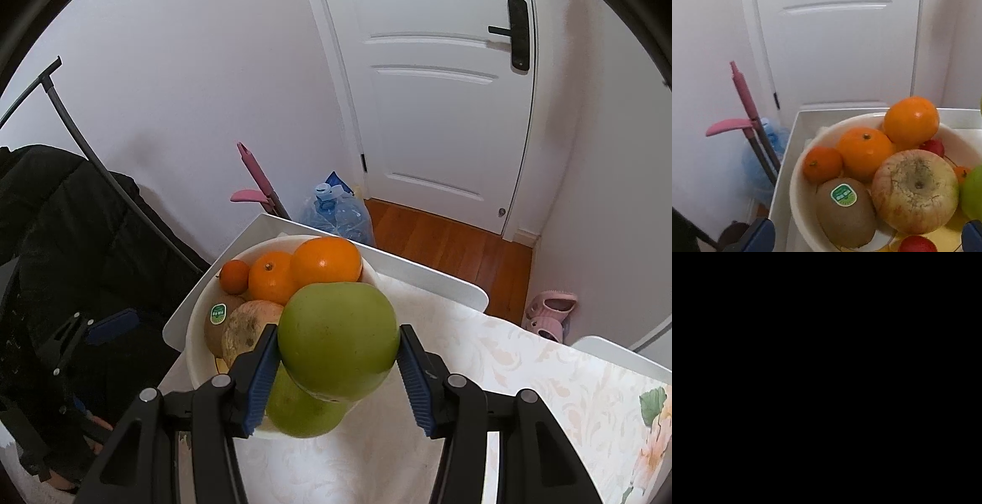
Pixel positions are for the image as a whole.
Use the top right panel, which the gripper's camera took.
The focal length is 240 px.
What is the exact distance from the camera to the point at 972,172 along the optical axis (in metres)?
0.15

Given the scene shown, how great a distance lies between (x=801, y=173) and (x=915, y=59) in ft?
3.47

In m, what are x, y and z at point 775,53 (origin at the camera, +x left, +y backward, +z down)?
(0.265, -1.134, -0.367)

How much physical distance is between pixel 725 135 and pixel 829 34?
2.105 feet

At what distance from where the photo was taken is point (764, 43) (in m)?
1.10

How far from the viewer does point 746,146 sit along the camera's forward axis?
2.905 feet

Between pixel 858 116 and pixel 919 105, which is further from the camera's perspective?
pixel 858 116

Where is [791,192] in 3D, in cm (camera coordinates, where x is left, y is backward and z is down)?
(3.2, -19.7, 5.7)

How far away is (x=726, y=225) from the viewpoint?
803mm

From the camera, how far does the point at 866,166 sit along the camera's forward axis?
0.21 meters

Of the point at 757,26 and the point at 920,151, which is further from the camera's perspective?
the point at 757,26

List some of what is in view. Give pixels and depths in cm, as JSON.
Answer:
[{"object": "bowl", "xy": [810, 226], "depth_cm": 17.6}, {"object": "stickered kiwi", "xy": [845, 213], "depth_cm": 17.0}, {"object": "large mottled apple", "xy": [915, 192], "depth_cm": 15.4}]

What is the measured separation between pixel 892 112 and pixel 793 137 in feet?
0.36

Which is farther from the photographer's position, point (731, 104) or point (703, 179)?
point (731, 104)

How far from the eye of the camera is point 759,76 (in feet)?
3.98

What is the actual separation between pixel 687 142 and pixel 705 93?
198 millimetres

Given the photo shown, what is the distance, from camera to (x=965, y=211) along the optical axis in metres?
0.15

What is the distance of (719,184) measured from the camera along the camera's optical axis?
0.80 metres
